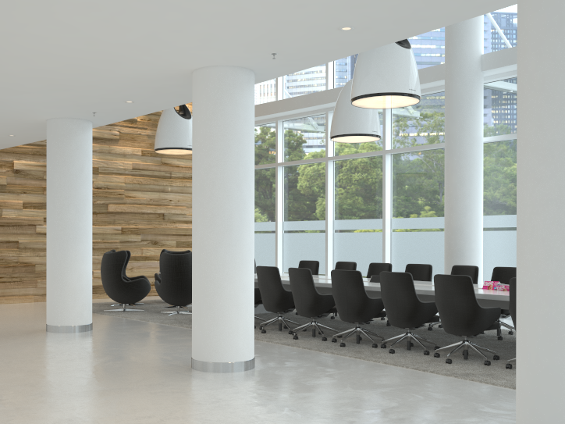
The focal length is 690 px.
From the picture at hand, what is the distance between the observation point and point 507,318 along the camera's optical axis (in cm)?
1203

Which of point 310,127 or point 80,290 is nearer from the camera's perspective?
point 80,290

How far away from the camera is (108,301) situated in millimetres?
15029

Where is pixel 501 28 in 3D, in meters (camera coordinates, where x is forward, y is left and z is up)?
(12.74, -3.90, 3.26)

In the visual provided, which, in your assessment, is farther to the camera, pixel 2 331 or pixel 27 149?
pixel 27 149

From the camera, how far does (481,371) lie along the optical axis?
7091mm

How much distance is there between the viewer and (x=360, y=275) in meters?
8.53

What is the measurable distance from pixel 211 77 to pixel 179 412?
3.41 metres

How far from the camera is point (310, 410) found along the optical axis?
5404 mm

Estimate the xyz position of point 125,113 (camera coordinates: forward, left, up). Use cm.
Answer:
(960, 219, 137)

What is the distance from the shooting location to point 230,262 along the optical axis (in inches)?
274

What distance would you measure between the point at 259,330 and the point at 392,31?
17.7 ft

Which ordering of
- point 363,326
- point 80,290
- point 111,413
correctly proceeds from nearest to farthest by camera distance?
point 111,413 → point 80,290 → point 363,326

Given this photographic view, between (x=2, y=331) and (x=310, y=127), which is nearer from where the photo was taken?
(x=2, y=331)

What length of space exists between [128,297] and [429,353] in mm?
6366

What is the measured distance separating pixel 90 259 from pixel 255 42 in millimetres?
5124

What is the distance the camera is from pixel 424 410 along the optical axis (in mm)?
5457

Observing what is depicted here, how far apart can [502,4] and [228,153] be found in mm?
2914

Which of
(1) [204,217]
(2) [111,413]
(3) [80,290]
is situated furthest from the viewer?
(3) [80,290]

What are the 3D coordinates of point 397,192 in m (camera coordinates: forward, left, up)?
(14.34, -2.35, 0.39)

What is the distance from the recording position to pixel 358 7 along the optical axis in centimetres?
535

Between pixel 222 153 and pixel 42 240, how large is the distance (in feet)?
29.8

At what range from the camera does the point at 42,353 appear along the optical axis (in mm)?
7974
